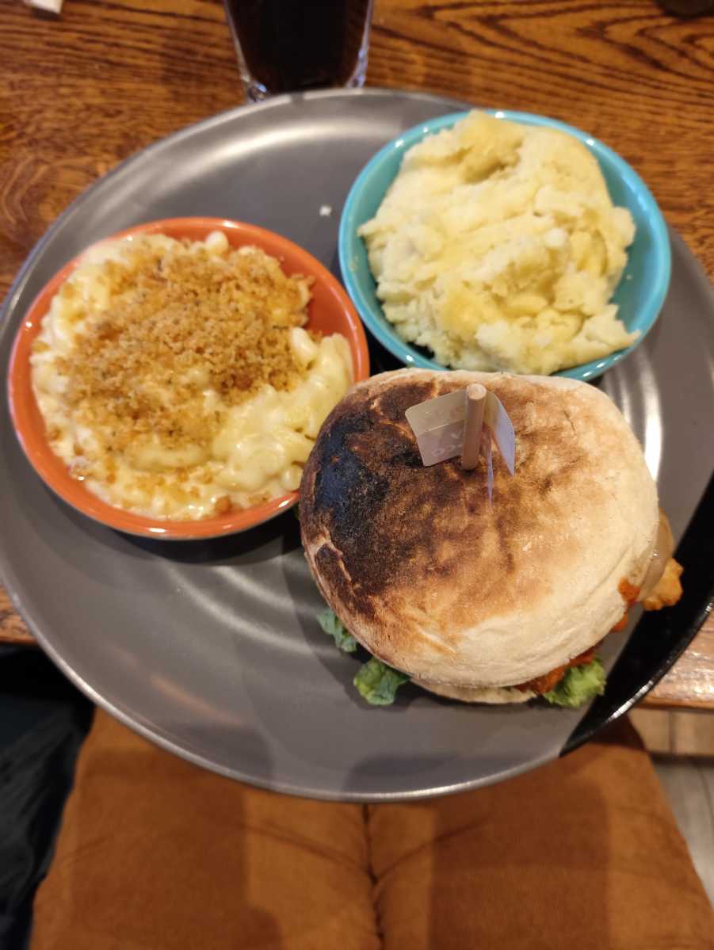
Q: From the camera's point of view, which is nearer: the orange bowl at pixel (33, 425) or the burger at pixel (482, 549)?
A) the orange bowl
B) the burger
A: B
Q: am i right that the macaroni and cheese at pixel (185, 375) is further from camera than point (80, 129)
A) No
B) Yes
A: A
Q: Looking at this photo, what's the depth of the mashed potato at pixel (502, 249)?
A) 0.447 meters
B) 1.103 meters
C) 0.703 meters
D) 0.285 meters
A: D
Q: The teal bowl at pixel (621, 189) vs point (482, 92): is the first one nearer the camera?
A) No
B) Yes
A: B
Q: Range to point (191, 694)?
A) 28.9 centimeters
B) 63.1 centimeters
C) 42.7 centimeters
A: A
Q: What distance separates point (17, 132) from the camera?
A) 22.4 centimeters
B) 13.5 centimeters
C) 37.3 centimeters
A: C
